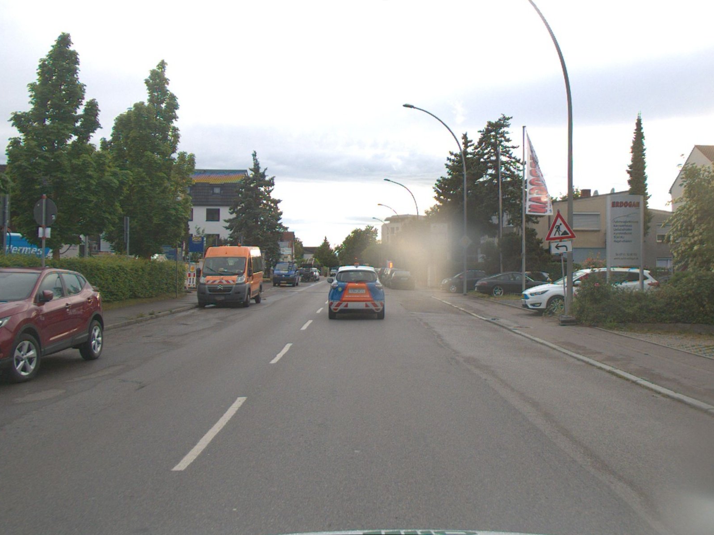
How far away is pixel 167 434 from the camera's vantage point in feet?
22.3

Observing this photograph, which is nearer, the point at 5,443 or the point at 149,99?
the point at 5,443

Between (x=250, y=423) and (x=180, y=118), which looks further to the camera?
(x=180, y=118)

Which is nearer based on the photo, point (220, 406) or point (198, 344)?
point (220, 406)

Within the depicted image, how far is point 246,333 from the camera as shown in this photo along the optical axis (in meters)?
17.5

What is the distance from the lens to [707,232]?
1994 centimetres

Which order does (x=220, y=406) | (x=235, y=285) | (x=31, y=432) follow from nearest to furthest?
(x=31, y=432), (x=220, y=406), (x=235, y=285)

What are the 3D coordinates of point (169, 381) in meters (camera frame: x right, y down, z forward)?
(-2.59, 1.51, 10.08)

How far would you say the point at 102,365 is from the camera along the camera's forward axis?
39.8ft

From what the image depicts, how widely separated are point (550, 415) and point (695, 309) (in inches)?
501

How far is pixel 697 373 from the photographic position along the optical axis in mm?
10401

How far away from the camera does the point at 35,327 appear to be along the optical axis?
10641mm

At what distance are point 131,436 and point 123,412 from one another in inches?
48.4

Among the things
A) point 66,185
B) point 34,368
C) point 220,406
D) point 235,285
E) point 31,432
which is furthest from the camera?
point 235,285

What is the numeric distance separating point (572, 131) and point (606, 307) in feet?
16.3

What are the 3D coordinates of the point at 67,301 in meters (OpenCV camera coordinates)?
(-4.70, 0.52, 11.86)

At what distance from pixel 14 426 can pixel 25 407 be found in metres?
1.13

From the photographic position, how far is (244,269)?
102ft

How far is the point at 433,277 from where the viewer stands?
5474cm

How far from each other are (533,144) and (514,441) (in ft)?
100

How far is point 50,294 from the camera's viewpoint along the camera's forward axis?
1115cm

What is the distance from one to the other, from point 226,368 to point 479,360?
13.7ft

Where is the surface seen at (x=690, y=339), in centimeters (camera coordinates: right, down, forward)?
(696, 144, 1481)
